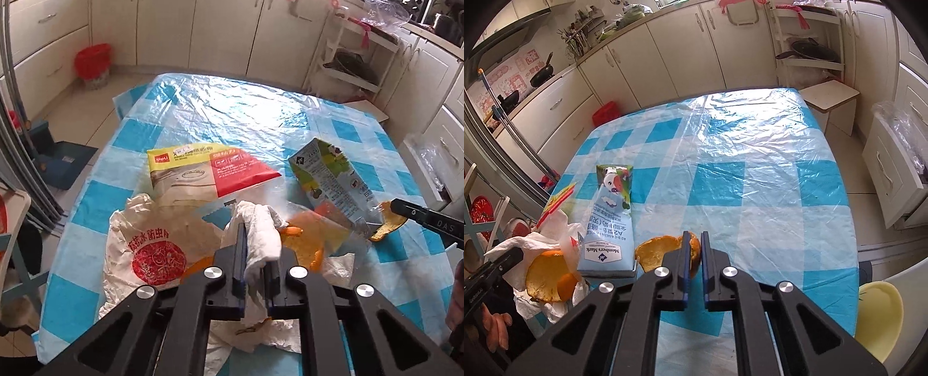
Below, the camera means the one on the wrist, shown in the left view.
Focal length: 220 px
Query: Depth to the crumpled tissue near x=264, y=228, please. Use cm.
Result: Somewhere near 10.7 cm.
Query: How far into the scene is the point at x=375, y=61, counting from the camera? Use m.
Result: That's 0.932 m.
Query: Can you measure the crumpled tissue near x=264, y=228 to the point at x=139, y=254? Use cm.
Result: Straight line: 11.8 cm.
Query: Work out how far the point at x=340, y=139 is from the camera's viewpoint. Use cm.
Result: The depth is 33.8 cm.
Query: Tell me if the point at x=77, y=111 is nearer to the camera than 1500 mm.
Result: yes
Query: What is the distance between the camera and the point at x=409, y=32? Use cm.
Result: Approximately 60.6 cm.
